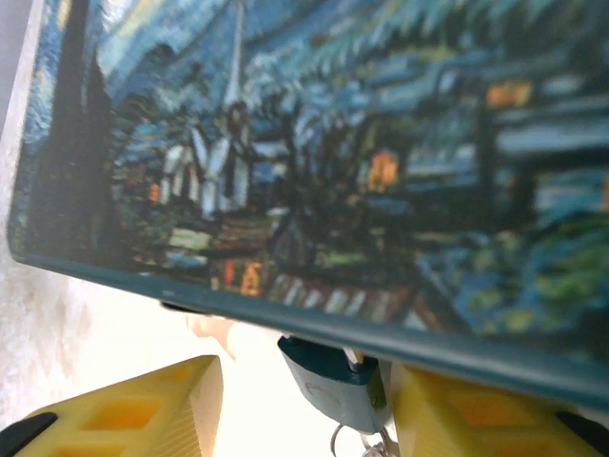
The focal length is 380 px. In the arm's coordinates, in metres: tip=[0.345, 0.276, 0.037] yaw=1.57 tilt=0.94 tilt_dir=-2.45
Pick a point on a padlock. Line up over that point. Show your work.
Padlock: at (335, 388)
Where the gripper would land: (307, 374)
Error right in the picture: about 0.012 m
Error up in the picture: about -0.002 m
Picture right, in the arm's axes = (cos(yaw), sin(yaw)) = (cos(1.57), sin(1.57)) = (0.001, 1.000)
Picture up, in the arm's axes = (-sin(yaw), cos(yaw)) = (-1.000, 0.001)
Move = error right * picture right + error up * picture up = 0.012 * (0.001, 1.000) + (-0.002) * (-1.000, 0.001) = (0.002, 0.012) m
Goal = tip + move = (0.345, 0.276) + (0.002, 0.012) = (0.347, 0.288) m
Length of the move = sqrt(0.002^2 + 0.012^2) = 0.012 m
Lined up to begin with (within 0.02 m)? 0.012 < 0.02, so yes
